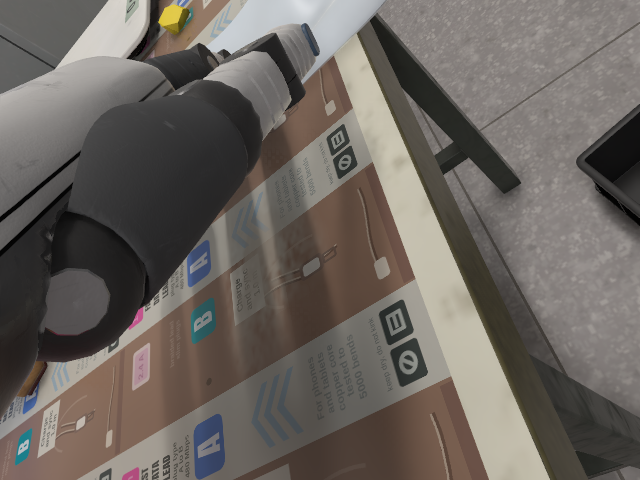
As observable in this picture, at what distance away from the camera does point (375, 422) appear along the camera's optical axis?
0.604ft

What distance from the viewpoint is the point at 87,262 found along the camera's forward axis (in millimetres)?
95

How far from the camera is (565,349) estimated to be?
0.853 meters

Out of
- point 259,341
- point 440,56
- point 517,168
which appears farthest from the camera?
point 440,56

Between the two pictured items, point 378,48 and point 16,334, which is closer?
point 16,334

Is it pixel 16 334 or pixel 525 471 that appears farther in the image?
pixel 525 471

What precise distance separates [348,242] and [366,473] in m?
0.093

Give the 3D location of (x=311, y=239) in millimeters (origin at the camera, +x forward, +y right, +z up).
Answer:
(242, -4, 0)

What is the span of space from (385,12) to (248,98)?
5.017 feet

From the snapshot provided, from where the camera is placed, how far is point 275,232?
26.2 cm

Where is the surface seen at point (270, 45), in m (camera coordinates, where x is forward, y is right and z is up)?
(0.179, -0.017, 0.068)

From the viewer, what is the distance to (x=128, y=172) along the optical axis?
4.24 inches

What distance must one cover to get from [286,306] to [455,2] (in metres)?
1.338

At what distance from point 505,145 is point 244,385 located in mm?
980

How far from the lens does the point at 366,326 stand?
20.3 centimetres

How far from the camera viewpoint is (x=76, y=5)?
0.918 m

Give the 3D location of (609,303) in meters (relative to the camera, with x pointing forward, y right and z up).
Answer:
(0.835, 0.470, -0.103)

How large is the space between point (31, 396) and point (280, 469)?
271 millimetres

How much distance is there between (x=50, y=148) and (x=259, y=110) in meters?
0.072

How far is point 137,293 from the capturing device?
10.5 cm

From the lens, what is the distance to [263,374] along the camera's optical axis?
231 mm

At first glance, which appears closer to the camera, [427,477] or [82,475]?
[427,477]

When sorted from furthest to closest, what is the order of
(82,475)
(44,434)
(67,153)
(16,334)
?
(44,434), (82,475), (67,153), (16,334)
